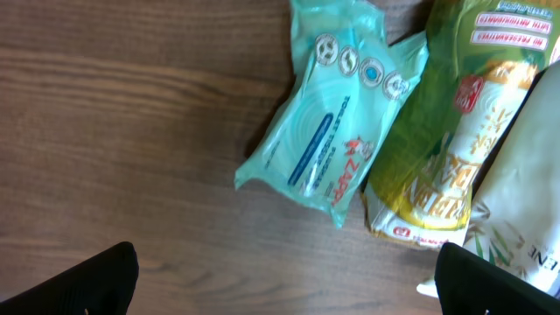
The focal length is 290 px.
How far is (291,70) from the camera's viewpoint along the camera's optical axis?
0.570 feet

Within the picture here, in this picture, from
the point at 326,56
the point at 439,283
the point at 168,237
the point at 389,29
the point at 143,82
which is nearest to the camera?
the point at 439,283

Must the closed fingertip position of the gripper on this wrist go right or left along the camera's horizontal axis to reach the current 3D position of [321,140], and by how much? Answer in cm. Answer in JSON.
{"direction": "right", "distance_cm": 2.3}

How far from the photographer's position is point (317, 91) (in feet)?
0.470

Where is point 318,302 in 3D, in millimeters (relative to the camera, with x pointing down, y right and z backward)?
(121, 32, -237)

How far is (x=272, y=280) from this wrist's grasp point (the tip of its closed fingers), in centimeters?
15.6

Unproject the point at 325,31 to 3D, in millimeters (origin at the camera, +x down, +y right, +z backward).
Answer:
(-61, 21, -136)

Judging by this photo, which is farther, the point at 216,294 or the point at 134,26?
the point at 216,294

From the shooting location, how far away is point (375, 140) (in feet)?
0.498

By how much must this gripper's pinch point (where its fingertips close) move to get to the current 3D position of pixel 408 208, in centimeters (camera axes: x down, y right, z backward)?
(-0.8, 6.6, -5.0)

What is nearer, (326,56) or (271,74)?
(326,56)

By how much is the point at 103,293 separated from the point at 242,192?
131 mm

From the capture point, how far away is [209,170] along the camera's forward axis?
206mm

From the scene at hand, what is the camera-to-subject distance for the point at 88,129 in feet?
0.680

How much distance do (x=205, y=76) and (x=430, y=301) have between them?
0.780ft

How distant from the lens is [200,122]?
0.636ft

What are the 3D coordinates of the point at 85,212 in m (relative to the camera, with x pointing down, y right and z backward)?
(0.045, -0.164, -0.236)

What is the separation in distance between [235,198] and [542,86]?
0.628ft

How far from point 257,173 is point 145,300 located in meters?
0.193

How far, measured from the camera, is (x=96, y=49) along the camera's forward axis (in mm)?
185

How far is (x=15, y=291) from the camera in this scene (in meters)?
0.287

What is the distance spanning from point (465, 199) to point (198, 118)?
0.163 meters

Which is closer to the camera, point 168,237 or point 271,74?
point 271,74

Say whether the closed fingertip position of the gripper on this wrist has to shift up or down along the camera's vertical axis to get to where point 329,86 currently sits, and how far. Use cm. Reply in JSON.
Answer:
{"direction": "up", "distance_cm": 7.0}

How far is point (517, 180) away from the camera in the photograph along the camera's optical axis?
153mm

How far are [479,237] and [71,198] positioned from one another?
0.302 metres

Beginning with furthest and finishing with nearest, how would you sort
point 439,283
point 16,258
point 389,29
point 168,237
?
point 16,258 → point 168,237 → point 389,29 → point 439,283
